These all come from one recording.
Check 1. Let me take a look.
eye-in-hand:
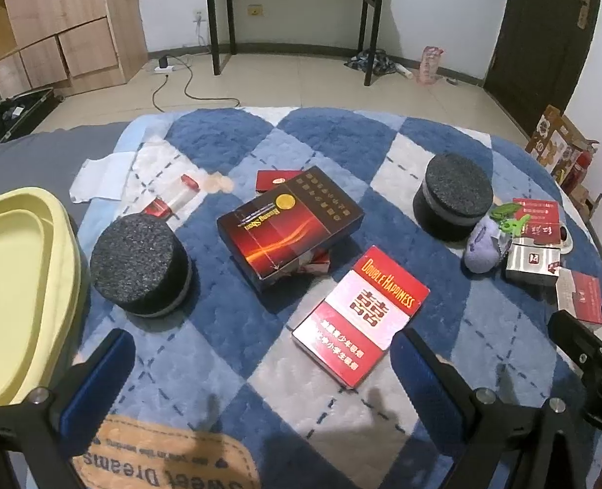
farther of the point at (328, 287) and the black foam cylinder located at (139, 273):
point at (328, 287)
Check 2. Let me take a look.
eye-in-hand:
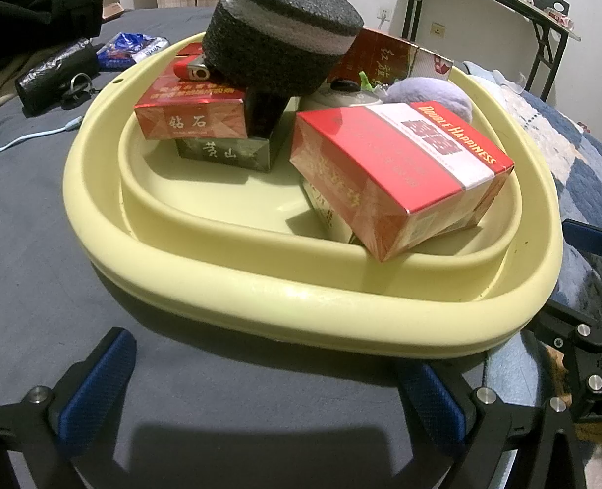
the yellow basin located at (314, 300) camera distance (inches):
2.8
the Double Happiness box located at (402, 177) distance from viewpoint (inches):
3.1
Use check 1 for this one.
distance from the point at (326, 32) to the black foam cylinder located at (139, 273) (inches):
73.1
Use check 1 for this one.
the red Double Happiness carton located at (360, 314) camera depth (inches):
7.7
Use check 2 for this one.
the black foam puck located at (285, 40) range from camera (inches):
3.4
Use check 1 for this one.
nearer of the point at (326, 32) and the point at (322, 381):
point at (322, 381)
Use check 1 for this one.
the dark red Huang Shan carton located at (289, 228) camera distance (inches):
7.9
